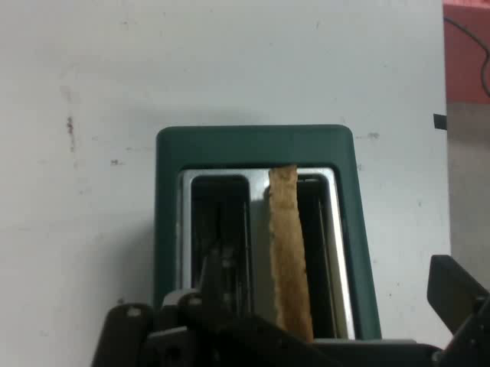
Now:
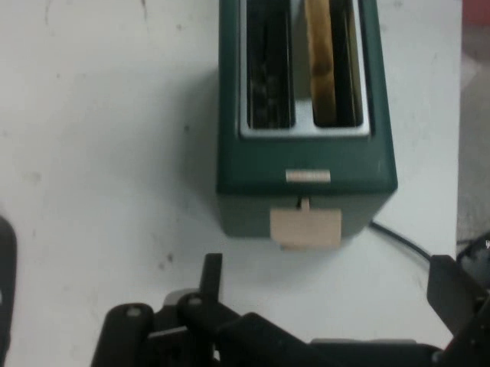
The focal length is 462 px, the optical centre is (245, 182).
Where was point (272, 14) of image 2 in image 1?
[226, 196]
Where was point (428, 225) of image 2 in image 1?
out of view
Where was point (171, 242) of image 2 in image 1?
out of view
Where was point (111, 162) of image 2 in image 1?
[18, 352]
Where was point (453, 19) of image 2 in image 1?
[437, 156]
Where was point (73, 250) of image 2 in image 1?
out of view
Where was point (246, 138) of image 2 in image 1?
out of view
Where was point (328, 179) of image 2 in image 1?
out of view
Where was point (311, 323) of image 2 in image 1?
out of view
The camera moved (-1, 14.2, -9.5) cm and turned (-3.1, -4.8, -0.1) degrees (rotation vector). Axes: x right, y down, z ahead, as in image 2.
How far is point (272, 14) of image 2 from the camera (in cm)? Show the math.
Same point in image 1: (226, 196)
Lens distortion: small
With the camera's turn undone = (226, 196) rotated by (3.1, 4.8, 0.1) degrees = (265, 171)
Parallax in y = 171 - 14 = 157 px
Pixels from centre = 171 - 182 = -11 px
Depth = (focal length * move down - pixels from centre * move ahead) / parallax = (462 * 14.2 - (-11) * (-9.5)) / 157 = (6560.4 - 104.5) / 157 = 6455.9 / 157 = 41.1 cm
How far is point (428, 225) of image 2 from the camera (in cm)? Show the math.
Same point in image 1: out of view, so can't triangulate
Depth ~ 47.5 cm
